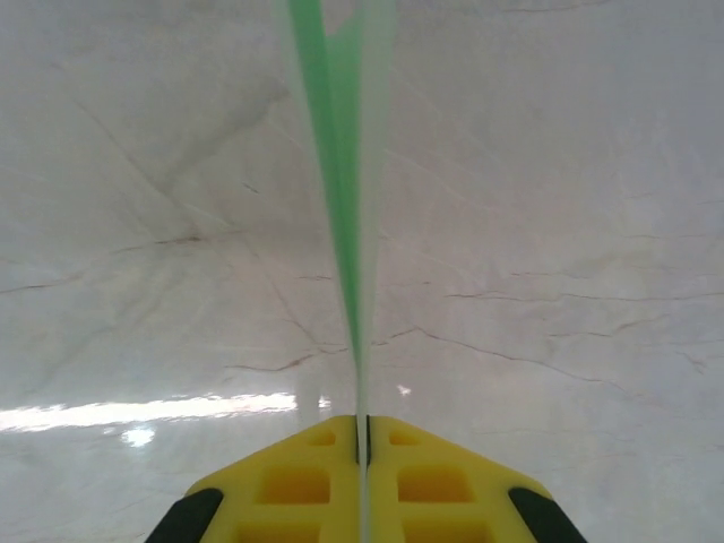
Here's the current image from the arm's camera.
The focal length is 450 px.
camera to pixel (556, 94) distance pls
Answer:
Somewhere near 6.1 inches.
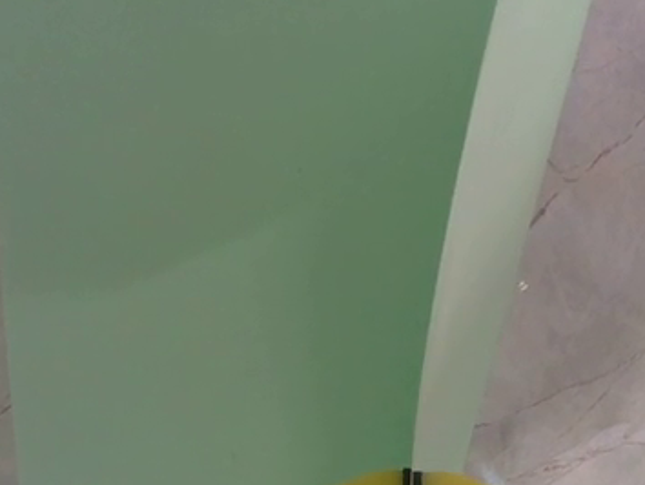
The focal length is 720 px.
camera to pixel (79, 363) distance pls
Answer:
Somewhere near 4.3 inches.
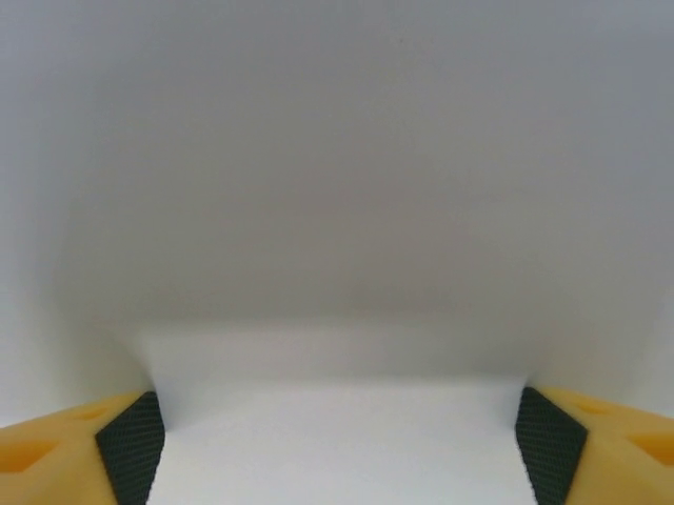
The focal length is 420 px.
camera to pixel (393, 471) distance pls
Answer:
Somewhere near 3.9 inches.
